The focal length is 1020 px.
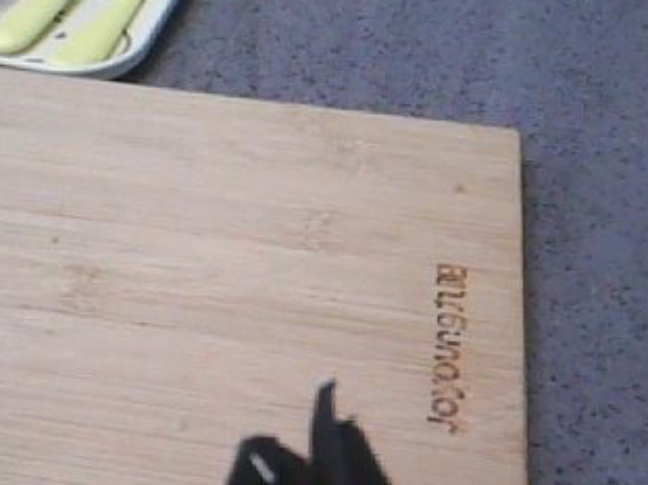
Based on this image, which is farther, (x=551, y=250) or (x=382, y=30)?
(x=382, y=30)

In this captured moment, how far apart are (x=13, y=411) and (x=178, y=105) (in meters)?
0.158

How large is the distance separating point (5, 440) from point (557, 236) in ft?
0.699

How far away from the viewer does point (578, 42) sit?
497 mm

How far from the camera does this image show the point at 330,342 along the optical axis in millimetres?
320

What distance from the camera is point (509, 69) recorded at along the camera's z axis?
475 mm

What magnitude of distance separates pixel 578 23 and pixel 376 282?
23.5 cm

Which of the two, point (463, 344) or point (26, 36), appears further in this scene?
point (26, 36)

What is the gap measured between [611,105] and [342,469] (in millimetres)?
387

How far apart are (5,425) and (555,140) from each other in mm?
256

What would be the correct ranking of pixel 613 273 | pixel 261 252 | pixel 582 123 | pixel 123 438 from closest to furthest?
pixel 123 438 → pixel 261 252 → pixel 613 273 → pixel 582 123

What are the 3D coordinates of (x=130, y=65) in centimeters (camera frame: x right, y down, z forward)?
(-8.4, -7.7, 44.1)

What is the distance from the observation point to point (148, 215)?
359 mm

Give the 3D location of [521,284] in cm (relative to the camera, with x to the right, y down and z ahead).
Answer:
(6.6, 1.4, 34.6)

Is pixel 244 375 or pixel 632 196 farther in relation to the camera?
pixel 632 196

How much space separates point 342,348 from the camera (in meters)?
0.318

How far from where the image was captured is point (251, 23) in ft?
1.608

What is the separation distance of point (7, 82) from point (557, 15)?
269mm

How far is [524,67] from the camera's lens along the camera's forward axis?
47.7 centimetres

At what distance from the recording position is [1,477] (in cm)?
27.7

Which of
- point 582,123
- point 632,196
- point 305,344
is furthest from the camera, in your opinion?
point 582,123

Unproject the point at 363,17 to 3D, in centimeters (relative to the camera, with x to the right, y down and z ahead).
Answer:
(1.9, -11.0, 50.2)

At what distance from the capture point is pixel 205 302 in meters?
0.329
